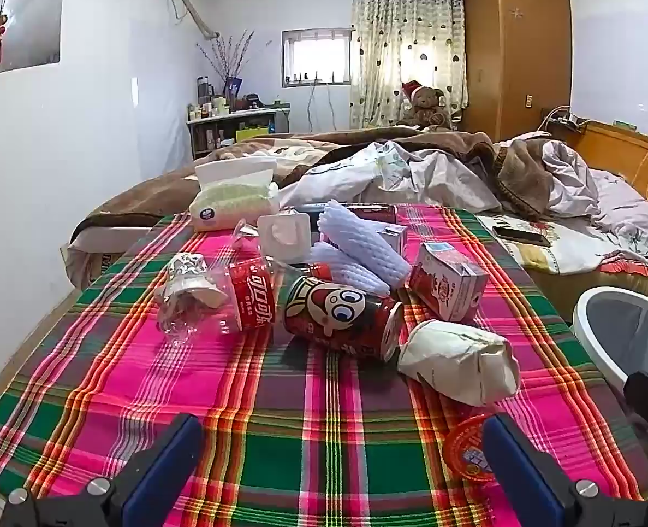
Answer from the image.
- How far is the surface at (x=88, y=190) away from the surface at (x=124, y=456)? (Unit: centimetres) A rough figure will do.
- It's about 166 cm.
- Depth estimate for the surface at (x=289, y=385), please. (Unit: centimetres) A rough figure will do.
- I'd estimate 23 cm.
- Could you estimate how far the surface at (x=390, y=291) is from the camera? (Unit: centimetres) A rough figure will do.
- Its depth is about 34 cm.
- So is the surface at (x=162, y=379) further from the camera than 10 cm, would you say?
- Yes
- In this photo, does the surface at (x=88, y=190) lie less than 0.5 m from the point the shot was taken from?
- No
